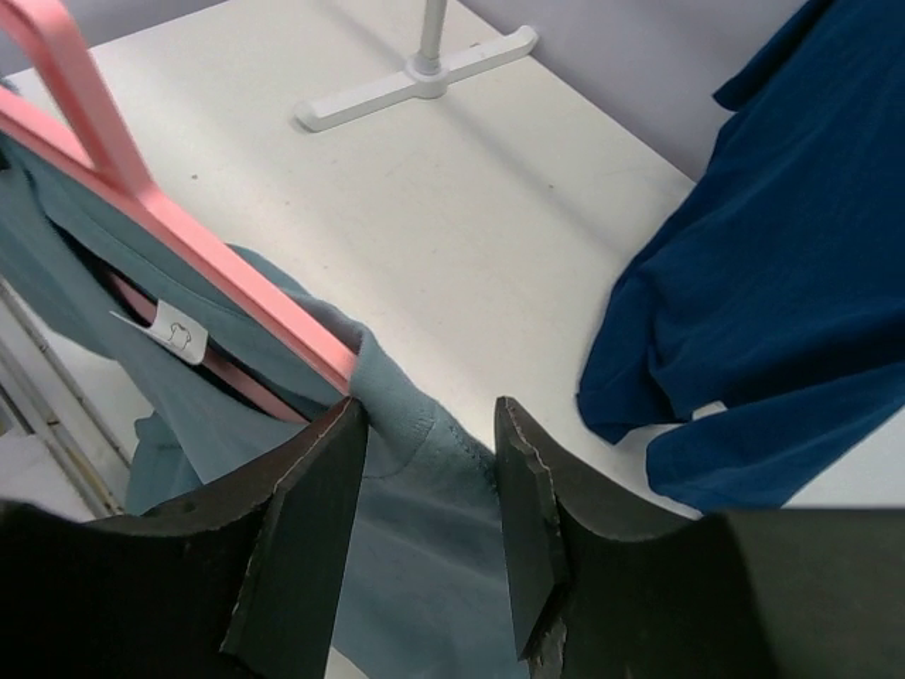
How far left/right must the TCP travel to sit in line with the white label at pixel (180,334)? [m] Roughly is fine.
For the white label at pixel (180,334): 0.09 m left.
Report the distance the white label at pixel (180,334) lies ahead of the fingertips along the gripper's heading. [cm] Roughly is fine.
4 cm in the pointing direction.
